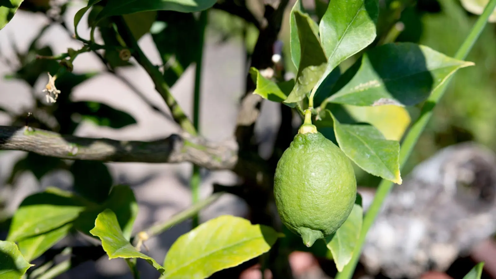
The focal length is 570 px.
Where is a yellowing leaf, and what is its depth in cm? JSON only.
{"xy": [216, 247], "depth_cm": 37.5}
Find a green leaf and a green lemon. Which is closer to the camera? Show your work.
Green leaf: at (397, 75), depth ≈ 34.5 cm
Green lemon: at (313, 186), depth ≈ 30.0 cm
Compare the depths: 30.0 < 34.5
Closer: green lemon
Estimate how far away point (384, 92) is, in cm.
34.5
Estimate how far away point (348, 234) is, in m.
0.348
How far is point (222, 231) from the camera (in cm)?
38.0
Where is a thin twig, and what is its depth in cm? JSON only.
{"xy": [155, 77], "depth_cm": 37.6}
